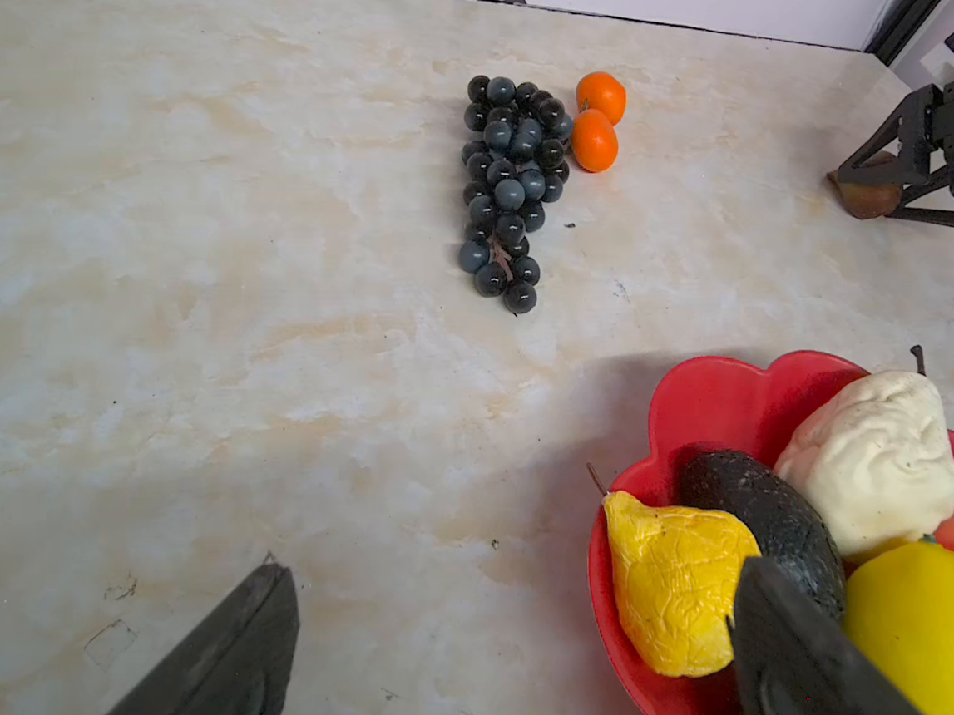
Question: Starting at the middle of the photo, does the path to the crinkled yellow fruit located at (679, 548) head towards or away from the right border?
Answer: Towards

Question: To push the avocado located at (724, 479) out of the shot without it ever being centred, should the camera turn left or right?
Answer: Left

